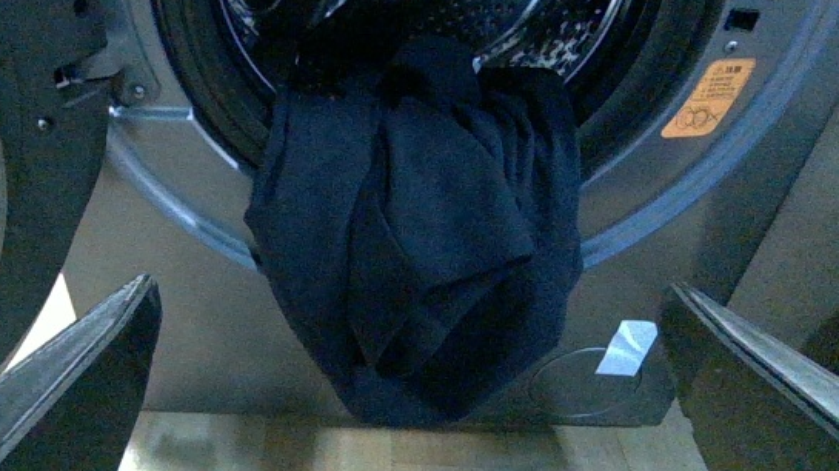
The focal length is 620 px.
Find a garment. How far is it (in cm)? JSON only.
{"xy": [416, 223], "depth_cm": 42.4}
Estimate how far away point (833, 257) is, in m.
0.55
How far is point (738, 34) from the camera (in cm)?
42.1
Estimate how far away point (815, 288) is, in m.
0.57
